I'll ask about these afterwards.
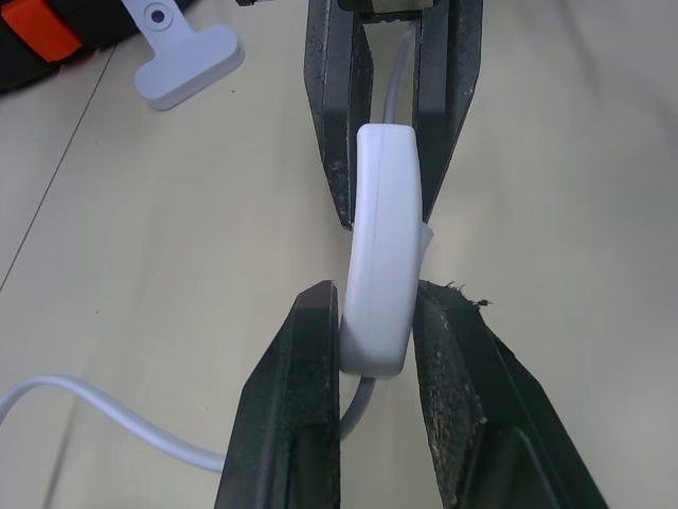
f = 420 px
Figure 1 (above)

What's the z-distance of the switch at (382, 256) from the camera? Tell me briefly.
The camera is 3.2 inches from the switch at (382, 256).
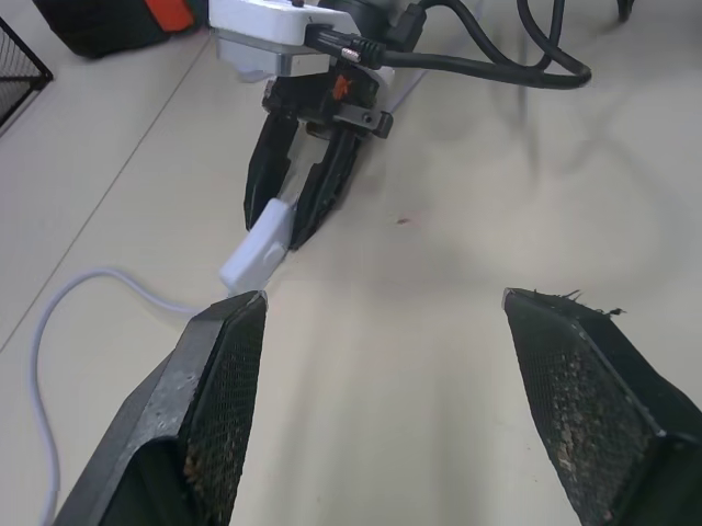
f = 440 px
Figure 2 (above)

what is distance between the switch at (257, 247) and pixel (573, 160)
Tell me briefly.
Approximately 7.2 inches.
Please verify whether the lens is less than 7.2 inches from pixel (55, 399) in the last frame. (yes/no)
No
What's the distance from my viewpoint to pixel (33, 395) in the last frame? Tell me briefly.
10.0 inches from the camera.
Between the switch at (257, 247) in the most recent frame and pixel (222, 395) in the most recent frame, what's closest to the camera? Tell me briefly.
pixel (222, 395) in the most recent frame
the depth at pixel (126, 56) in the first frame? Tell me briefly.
12.7 inches, roughly.
